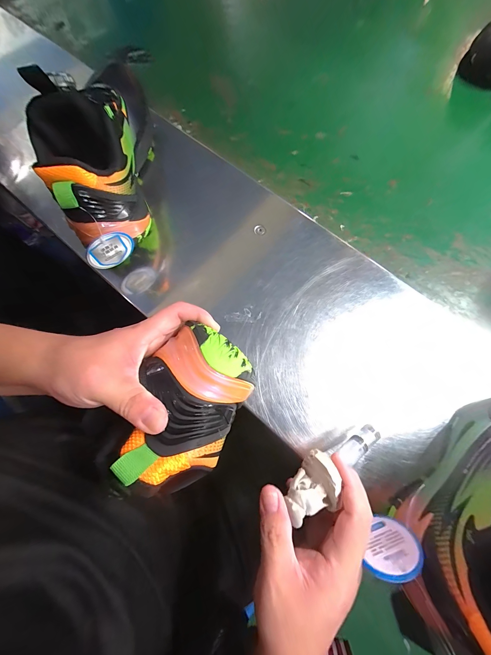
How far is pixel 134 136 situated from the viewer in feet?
1.09

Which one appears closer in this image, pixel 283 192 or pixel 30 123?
pixel 30 123

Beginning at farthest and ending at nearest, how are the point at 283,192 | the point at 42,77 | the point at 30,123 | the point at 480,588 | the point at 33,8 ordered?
the point at 33,8, the point at 283,192, the point at 30,123, the point at 42,77, the point at 480,588

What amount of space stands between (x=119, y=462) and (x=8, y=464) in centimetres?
14.7

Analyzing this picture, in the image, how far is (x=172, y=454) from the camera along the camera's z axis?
0.17 metres

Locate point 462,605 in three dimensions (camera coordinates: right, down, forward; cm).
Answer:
(13.6, 17.4, 16.4)

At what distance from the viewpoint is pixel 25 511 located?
0.692ft

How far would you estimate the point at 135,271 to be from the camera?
351mm

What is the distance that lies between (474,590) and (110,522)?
0.913 feet

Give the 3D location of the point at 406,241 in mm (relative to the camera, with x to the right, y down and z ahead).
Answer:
(226, -120, 368)

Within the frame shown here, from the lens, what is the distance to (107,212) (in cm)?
26.9

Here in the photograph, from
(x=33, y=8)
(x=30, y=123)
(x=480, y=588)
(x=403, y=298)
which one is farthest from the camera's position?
(x=33, y=8)

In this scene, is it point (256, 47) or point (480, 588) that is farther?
point (256, 47)

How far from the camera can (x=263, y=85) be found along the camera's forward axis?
514 millimetres

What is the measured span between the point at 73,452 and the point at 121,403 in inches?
6.02

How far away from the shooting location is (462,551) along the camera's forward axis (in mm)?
178

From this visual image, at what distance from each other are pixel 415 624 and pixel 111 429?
1.25 metres

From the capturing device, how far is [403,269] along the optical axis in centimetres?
35.8

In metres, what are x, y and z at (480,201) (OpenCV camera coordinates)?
(0.343, -0.183, 0.383)

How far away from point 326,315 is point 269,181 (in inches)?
9.48

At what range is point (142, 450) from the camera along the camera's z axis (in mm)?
175

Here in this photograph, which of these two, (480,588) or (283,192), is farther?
(283,192)

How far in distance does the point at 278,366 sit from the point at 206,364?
0.400ft
